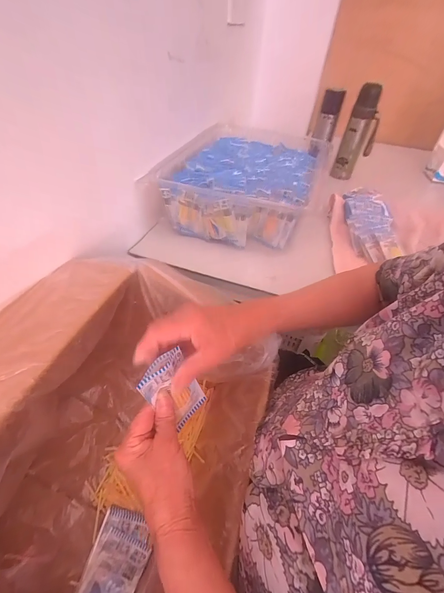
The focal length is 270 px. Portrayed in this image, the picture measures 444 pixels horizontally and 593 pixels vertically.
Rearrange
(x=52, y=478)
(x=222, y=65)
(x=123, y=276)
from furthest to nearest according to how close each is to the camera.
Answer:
(x=222, y=65) → (x=52, y=478) → (x=123, y=276)

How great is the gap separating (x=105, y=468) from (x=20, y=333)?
30.5 centimetres

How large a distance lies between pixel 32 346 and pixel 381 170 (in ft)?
4.786

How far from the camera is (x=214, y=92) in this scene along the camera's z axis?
97.3cm

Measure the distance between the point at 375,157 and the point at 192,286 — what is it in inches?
48.24

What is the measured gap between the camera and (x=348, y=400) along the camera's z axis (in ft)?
0.772

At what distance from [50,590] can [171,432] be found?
0.322 metres

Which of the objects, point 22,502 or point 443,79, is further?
point 443,79

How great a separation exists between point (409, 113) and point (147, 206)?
4.005ft

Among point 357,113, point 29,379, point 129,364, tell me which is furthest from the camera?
point 357,113

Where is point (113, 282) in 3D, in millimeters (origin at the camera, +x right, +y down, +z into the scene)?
(-143, -18, 350)

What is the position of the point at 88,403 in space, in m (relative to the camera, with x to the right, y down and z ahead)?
(-0.248, 0.199, 0.493)

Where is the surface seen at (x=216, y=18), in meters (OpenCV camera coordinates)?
(-0.014, -0.687, 0.658)

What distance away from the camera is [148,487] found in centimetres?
24.6

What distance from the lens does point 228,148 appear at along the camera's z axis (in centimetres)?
73.6

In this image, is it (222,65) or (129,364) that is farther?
(222,65)

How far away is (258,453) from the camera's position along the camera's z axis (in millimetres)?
302

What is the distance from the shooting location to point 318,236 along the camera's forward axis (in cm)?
58.7

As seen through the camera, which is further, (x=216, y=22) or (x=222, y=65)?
(x=222, y=65)

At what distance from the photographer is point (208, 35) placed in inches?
27.07

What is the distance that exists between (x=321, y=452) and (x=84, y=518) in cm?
40.8

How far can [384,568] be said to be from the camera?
0.495 feet

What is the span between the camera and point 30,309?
0.332m
